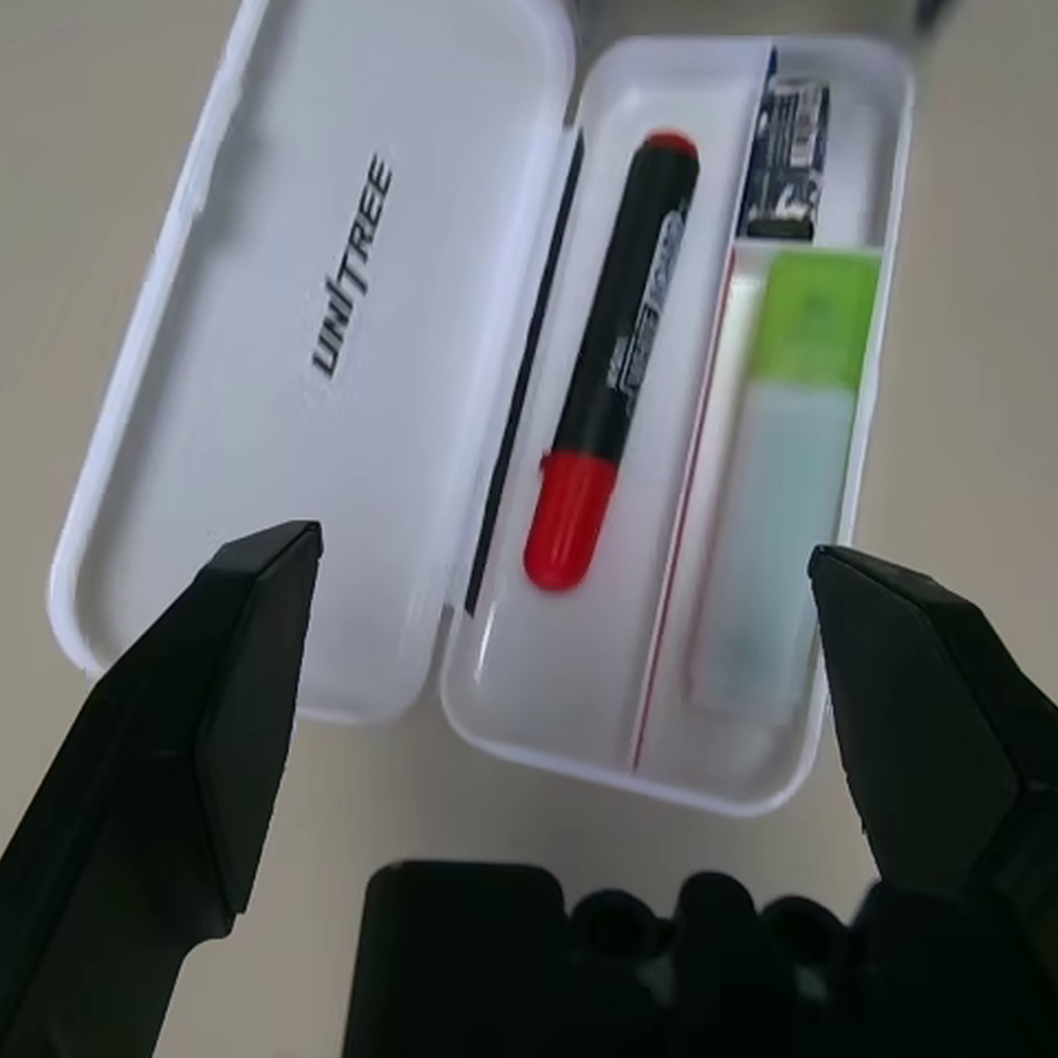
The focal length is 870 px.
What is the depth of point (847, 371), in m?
0.205
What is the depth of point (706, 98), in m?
0.242
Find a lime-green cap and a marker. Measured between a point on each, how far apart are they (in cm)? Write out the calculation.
Lime-green cap: at (821, 296), depth ~ 21.2 cm
Marker: at (580, 463), depth ~ 21.3 cm
Difference across the image ~ 7.2 cm
Depth difference = 21.3 - 21.2 = 0.1 cm
Straight-line distance = sqrt(difference across the image**2 + depth difference**2) = sqrt(7.2**2 + 0.1**2) = 7.2 cm
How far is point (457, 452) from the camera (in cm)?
22.2
